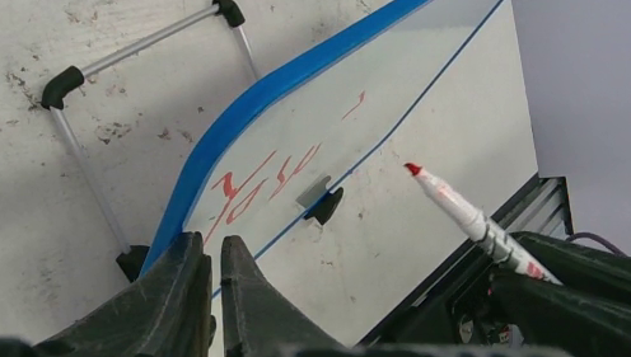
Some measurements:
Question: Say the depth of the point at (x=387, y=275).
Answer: 50.6 cm

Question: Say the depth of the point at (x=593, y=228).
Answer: 87.9 cm

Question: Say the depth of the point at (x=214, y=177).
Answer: 14.1 cm

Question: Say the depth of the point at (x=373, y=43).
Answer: 18.3 cm

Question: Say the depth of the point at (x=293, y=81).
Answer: 13.2 cm

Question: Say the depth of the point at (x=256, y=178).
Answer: 18.7 cm

